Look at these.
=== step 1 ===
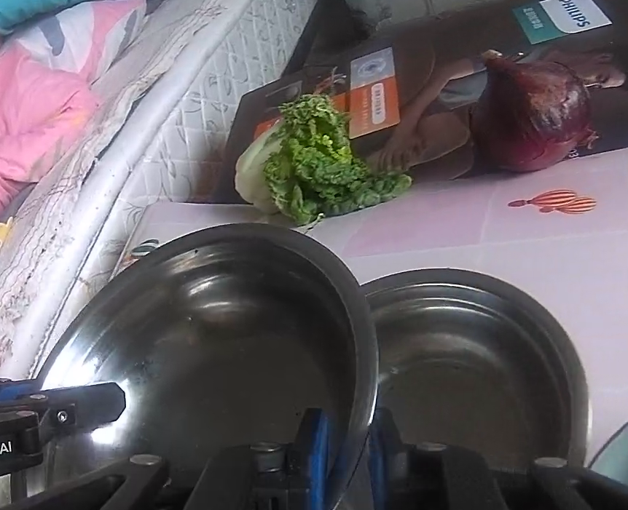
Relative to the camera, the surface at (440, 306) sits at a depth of 26.8 cm.
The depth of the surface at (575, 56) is 49.2 cm.
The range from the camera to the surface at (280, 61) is 112.7 cm.
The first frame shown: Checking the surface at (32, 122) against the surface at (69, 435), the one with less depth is the surface at (69, 435).
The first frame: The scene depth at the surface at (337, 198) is 46.9 cm.
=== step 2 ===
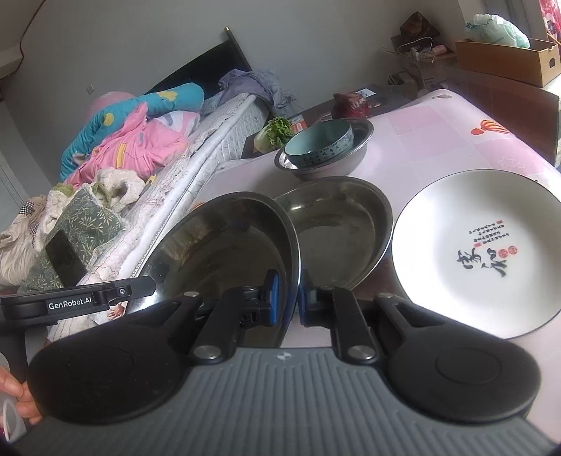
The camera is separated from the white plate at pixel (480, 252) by 18.3 cm.
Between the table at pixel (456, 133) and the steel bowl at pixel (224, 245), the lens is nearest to the steel bowl.
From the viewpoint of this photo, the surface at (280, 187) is 45.1 cm away.
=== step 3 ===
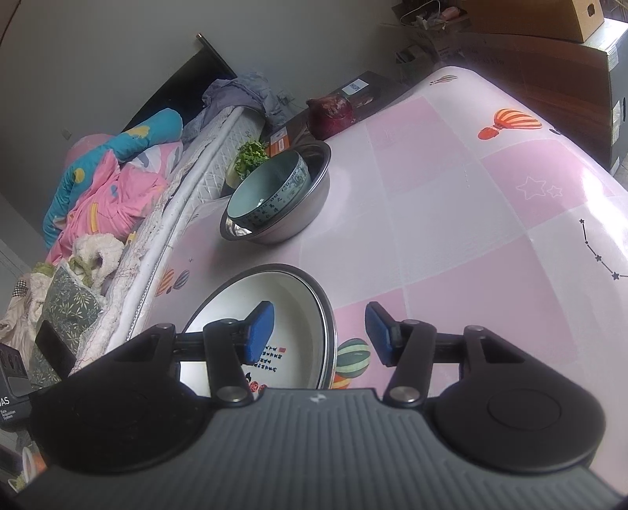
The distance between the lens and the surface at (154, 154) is 104.4 cm.
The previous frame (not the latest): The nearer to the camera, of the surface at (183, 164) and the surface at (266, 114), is the surface at (183, 164).
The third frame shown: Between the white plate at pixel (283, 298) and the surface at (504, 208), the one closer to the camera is the surface at (504, 208).
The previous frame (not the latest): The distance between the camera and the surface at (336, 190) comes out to 31.4 cm.
